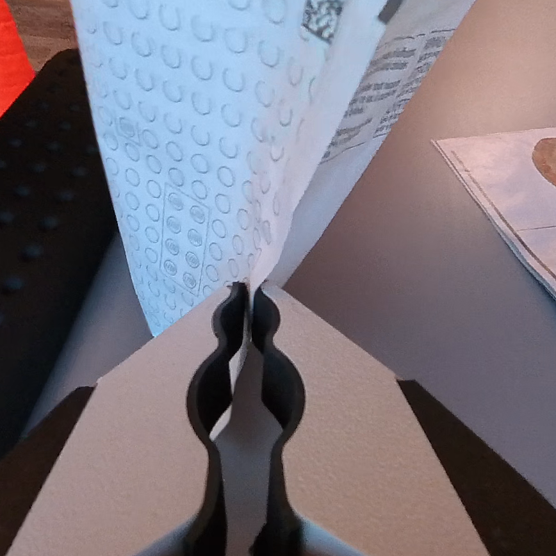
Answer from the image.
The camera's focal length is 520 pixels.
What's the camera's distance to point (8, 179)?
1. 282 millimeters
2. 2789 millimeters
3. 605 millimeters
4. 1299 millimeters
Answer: 1. 282 millimeters
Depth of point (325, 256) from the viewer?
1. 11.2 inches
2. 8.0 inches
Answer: 1. 11.2 inches
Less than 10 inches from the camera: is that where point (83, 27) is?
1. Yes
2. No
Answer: 1. Yes
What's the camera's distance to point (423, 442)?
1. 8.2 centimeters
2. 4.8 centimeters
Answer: 1. 8.2 centimeters
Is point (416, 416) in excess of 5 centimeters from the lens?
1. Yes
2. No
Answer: 1. Yes
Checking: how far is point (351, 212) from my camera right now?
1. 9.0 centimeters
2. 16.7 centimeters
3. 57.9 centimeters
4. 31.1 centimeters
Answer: 4. 31.1 centimeters
